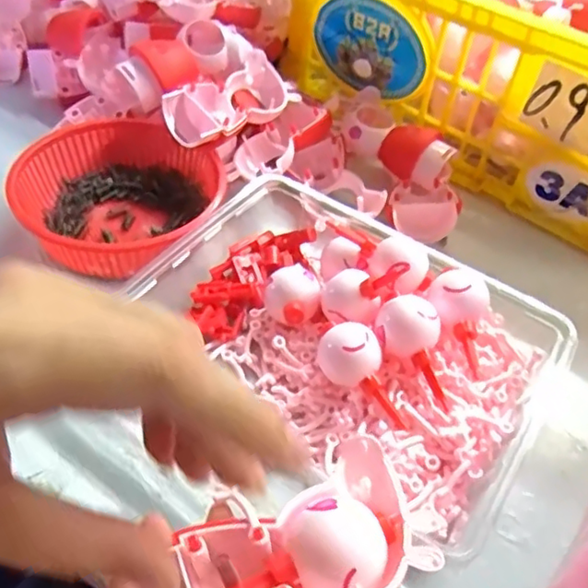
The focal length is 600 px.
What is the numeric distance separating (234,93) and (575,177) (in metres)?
0.262

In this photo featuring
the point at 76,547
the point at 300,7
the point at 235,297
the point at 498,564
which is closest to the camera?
the point at 76,547

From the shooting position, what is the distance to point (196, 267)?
40.7 centimetres

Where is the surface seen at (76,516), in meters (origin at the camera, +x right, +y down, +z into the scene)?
(-0.058, 0.059, 0.159)

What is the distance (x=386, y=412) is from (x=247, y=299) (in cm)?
11.4

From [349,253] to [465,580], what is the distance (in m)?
0.186

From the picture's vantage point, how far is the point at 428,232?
43.1 centimetres

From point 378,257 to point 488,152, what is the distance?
0.190 meters

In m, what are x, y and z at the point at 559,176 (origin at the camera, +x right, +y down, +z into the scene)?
(0.198, -0.088, 0.446)

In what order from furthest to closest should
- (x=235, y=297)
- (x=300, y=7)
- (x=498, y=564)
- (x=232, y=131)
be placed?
(x=300, y=7), (x=232, y=131), (x=235, y=297), (x=498, y=564)

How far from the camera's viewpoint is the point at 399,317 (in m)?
0.321

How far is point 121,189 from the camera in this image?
44.4 centimetres

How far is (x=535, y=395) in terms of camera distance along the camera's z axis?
14.06 inches

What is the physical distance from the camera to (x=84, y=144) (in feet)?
1.453

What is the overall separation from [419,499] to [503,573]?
53mm

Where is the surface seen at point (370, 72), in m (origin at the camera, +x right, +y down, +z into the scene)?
(0.064, -0.185, 0.499)

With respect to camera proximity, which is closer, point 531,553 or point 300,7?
point 531,553

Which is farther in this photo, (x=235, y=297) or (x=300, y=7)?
(x=300, y=7)

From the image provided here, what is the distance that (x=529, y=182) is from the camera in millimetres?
464

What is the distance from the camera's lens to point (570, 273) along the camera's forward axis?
452 millimetres

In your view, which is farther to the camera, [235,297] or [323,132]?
[323,132]

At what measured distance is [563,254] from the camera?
45.8 centimetres

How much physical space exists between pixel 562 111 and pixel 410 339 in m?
0.220
